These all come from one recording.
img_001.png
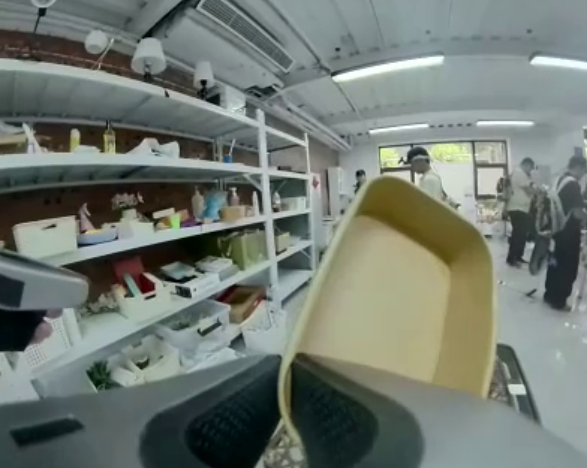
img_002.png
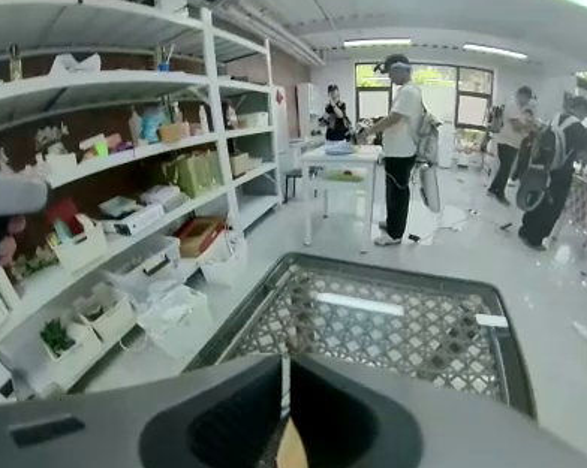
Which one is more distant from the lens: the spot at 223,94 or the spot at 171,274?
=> Between the spot at 223,94 and the spot at 171,274, the object deeper in the scene is the spot at 223,94.
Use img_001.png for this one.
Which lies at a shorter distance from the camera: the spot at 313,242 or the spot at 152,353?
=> Of the two, the spot at 313,242 and the spot at 152,353, the one nearest the camera is the spot at 152,353.
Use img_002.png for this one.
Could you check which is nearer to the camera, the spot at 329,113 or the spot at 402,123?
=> Looking at the spot at 329,113 and the spot at 402,123, the camera sits closer to the spot at 402,123.
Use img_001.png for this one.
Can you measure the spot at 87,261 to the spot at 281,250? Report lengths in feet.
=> Going straight from the spot at 87,261 to the spot at 281,250 covers 5.6 ft.
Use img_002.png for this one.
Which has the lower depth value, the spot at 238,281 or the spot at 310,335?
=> Of the spot at 238,281 and the spot at 310,335, the shallower in depth is the spot at 310,335.
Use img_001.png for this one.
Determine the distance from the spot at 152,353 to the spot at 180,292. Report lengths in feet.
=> The direct distance between the spot at 152,353 and the spot at 180,292 works out to 1.6 ft.
